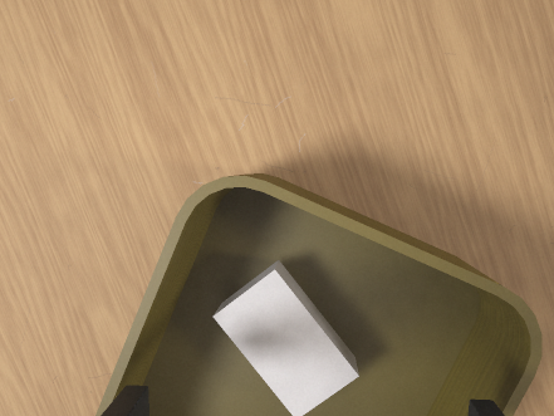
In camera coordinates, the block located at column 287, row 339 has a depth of 0.173 m.
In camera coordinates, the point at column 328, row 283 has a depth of 0.187 m.
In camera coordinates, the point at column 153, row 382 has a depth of 0.199 m.
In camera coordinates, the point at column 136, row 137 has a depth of 0.192 m.
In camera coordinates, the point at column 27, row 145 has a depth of 0.196 m.
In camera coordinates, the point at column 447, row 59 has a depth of 0.177 m.
